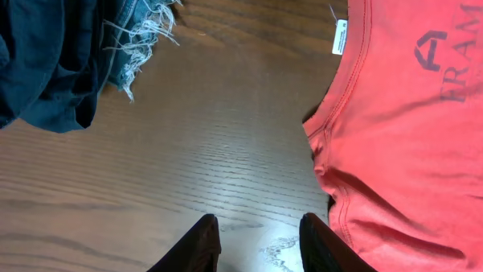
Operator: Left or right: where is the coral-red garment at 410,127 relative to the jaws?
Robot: Right
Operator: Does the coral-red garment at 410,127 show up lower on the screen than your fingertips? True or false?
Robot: False
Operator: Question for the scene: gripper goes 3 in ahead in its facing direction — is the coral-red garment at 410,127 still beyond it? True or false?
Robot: True
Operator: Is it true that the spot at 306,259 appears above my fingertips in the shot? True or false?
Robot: False
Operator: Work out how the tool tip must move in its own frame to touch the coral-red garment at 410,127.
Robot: Right 6.1 in, then down 1.5 in, then forward 6.8 in
